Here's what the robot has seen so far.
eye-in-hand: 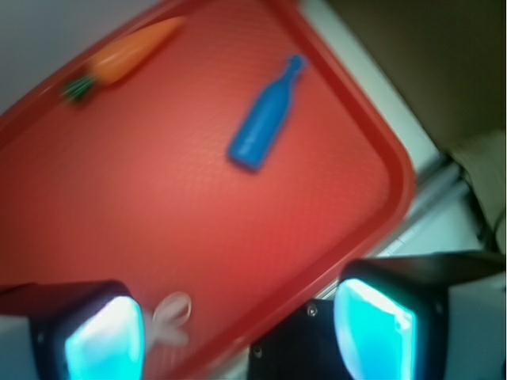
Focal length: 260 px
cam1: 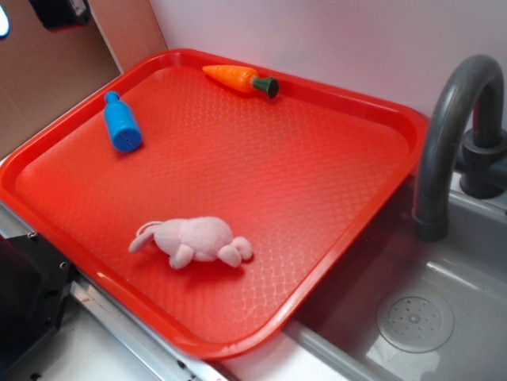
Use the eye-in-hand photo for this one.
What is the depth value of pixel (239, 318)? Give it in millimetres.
237 millimetres.
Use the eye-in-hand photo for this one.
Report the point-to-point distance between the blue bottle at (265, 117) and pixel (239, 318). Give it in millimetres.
183 millimetres.
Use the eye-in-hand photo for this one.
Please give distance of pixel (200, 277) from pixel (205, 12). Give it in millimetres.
265 millimetres.
